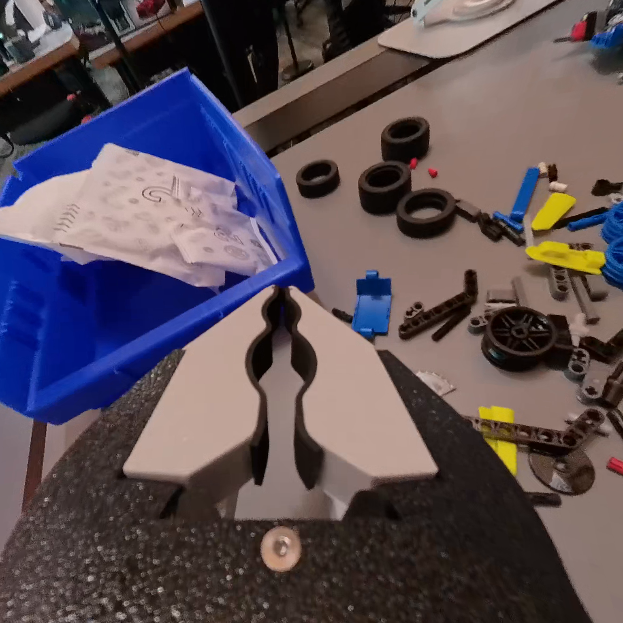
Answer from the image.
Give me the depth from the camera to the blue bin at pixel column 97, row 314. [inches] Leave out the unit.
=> 12.0
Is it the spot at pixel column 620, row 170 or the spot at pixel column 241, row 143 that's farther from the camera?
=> spot at pixel column 620, row 170
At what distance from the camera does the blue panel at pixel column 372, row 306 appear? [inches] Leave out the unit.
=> 9.3
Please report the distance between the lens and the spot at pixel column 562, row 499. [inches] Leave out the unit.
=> 6.1
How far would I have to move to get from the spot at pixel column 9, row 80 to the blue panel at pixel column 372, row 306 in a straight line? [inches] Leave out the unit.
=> 62.6
